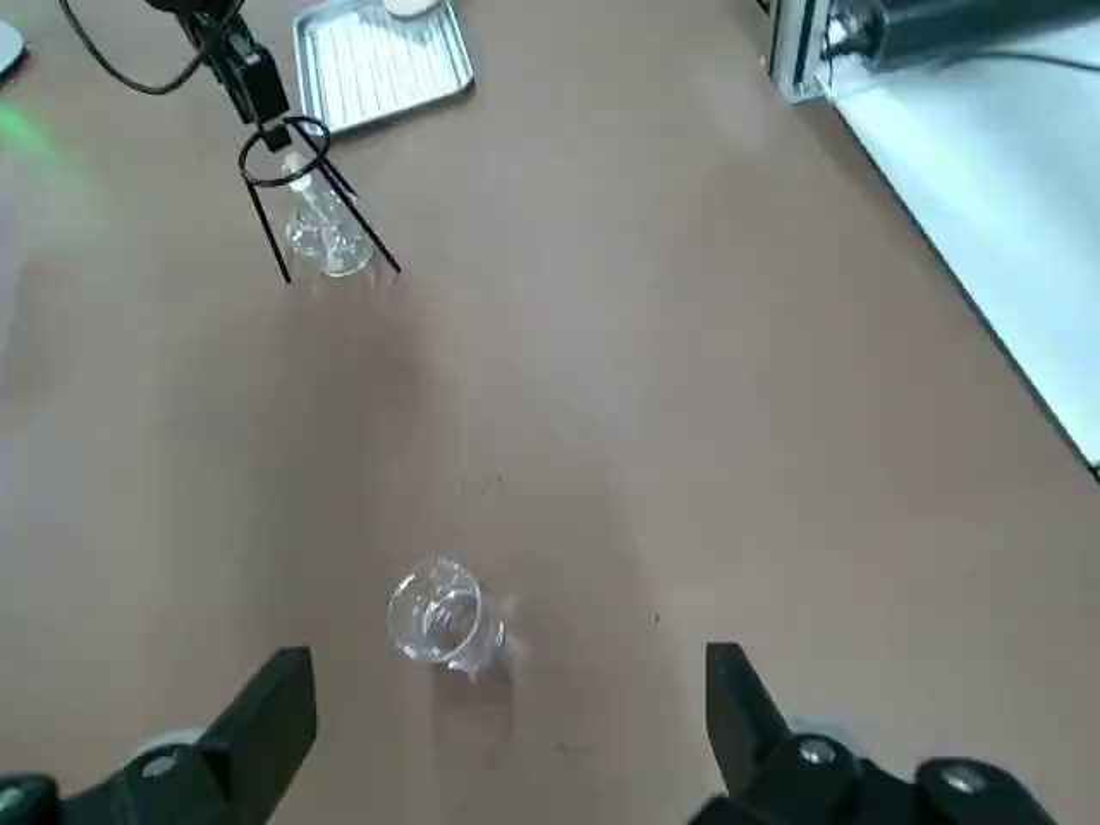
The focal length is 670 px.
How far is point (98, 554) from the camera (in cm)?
54.4
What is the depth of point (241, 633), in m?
0.490
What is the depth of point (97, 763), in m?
0.464
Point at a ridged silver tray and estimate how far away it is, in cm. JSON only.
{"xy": [372, 67], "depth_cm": 77.7}
